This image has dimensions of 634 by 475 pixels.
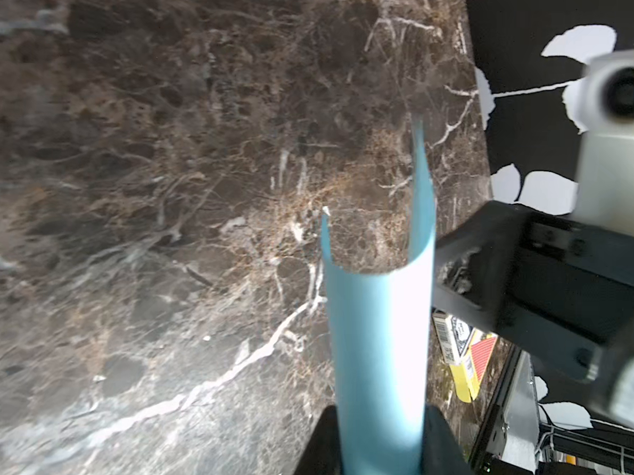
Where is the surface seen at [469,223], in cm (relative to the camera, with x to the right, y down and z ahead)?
(7.1, -0.6, 15.8)

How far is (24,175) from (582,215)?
0.220 meters

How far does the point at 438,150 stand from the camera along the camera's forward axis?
0.393 metres

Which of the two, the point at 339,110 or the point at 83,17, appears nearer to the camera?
the point at 83,17

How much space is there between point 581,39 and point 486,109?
0.164 m

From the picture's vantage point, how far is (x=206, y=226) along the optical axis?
0.203 meters

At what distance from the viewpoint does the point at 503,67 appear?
0.521 metres

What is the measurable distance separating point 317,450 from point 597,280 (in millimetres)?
129

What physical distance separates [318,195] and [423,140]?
0.164 meters

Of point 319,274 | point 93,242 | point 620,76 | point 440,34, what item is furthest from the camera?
point 440,34

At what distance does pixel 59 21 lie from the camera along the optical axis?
0.523 feet

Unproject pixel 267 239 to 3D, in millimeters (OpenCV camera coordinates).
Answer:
(-28, 1, 230)

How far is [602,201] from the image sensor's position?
0.417ft

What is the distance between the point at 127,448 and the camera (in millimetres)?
181

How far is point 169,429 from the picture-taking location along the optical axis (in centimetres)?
19.4

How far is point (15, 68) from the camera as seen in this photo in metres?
0.151

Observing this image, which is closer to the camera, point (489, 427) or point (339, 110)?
point (339, 110)

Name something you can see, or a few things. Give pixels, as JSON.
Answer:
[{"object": "paper", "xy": [376, 345]}]
